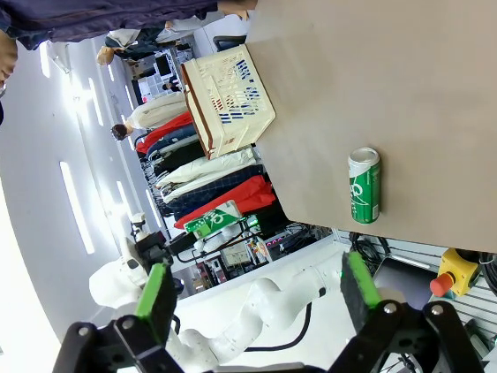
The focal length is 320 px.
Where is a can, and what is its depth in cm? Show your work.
Pixel: (364, 160)
Edge pixels: (350, 185), (380, 185)
Span in pixels = 380 - 350 = 30 px
Real span ≈ 5.1 cm
Depth = focal length · real span / span in pixels = 320 · 5.1 / 30 = 54.4 cm
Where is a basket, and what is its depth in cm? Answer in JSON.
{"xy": [228, 102], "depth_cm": 88.0}
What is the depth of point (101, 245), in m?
3.698
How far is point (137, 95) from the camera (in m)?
5.719
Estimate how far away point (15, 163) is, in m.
2.101
